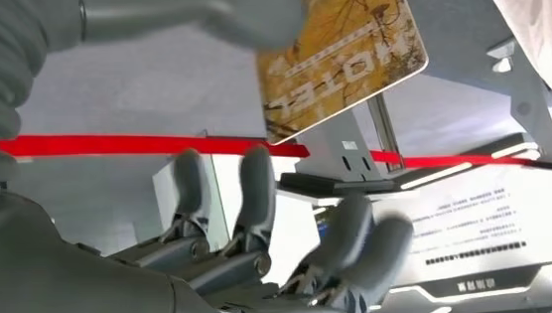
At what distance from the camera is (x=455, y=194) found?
7563 millimetres

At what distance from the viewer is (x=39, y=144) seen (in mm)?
948

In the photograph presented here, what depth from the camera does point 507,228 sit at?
6.902 m

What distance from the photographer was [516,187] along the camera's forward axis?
22.521 feet

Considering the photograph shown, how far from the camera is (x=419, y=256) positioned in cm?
796.9

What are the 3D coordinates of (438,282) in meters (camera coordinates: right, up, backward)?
(2.960, -2.298, -7.677)

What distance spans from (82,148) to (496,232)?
24.301 feet

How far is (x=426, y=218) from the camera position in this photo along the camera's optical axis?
7.920m

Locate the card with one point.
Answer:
[339,40]

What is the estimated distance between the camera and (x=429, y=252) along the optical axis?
784.2 centimetres

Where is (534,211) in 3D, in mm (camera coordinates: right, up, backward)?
(4118, -864, -6657)

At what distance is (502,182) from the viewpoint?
276.53 inches
